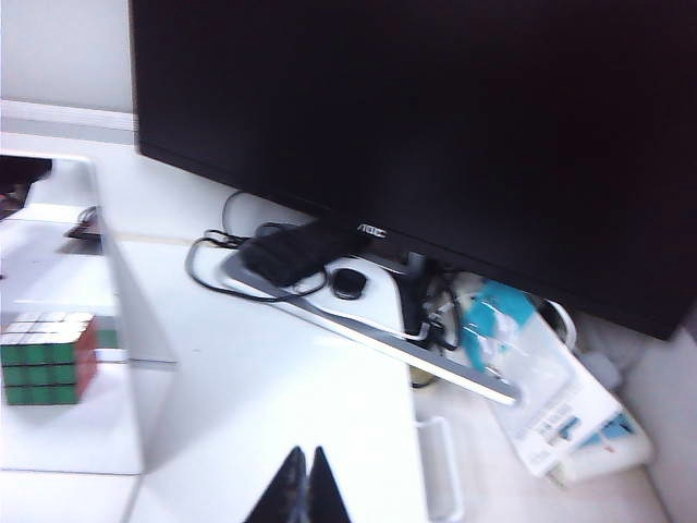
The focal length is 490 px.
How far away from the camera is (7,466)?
34.3 centimetres

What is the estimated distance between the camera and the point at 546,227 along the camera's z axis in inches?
15.94

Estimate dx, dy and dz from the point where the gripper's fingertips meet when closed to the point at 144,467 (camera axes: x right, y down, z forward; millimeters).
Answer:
(-142, 112, 262)

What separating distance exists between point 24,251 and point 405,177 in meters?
0.411

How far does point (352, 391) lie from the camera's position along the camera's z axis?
0.431 metres

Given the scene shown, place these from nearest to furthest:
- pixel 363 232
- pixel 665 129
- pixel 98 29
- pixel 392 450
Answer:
pixel 665 129 < pixel 392 450 < pixel 363 232 < pixel 98 29

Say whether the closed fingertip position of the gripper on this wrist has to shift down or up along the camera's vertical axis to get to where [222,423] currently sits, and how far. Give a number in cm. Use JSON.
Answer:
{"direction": "down", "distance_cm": 9.2}

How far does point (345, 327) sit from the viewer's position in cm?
47.5

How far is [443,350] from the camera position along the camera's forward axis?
1.773ft

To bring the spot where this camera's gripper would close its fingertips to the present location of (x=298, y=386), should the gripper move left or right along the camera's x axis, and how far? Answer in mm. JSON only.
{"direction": "left", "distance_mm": 39}

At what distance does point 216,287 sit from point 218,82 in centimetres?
20.0

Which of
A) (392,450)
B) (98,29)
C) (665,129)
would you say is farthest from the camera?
(98,29)

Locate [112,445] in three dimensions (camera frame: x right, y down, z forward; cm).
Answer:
(-17.8, 13.6, 36.7)

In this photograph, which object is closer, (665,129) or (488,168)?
(665,129)

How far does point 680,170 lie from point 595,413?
20.6 cm

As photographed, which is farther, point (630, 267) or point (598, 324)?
point (598, 324)

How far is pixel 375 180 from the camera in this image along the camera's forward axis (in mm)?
446

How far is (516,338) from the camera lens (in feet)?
1.605

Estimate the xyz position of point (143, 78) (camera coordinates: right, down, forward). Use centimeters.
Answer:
(-21.1, -18.0, 49.6)

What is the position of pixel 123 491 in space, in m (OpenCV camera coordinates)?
(-0.159, 0.160, 0.342)

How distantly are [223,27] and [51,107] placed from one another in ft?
0.859

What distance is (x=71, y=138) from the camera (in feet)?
1.895

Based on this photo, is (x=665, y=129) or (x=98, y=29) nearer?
(x=665, y=129)

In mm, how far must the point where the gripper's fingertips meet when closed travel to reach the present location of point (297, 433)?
316

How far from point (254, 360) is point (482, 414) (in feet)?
0.767

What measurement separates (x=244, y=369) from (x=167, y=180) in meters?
0.290

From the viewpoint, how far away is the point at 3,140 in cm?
57.5
